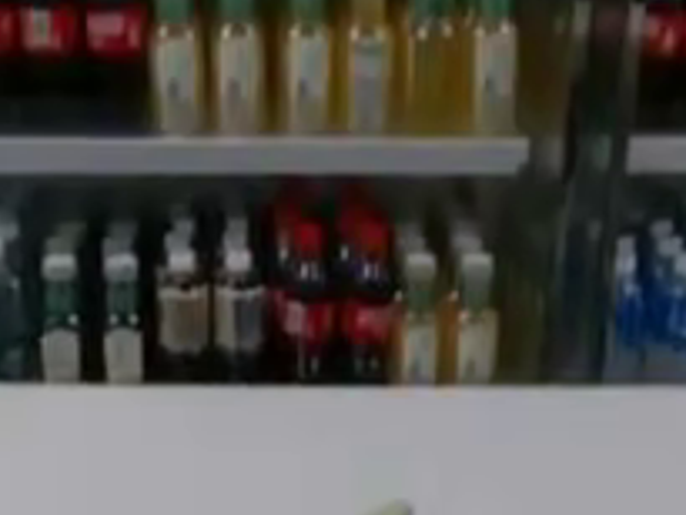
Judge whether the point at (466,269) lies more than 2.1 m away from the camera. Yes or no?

No.

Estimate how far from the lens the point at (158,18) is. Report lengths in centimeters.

112.9 cm from the camera.

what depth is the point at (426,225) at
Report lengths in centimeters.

Roughly 132.8 cm.

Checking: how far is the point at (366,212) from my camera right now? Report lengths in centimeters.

130.0 cm.

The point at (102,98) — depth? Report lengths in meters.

Its depth is about 1.164 m.

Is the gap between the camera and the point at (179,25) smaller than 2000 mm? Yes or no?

Yes.

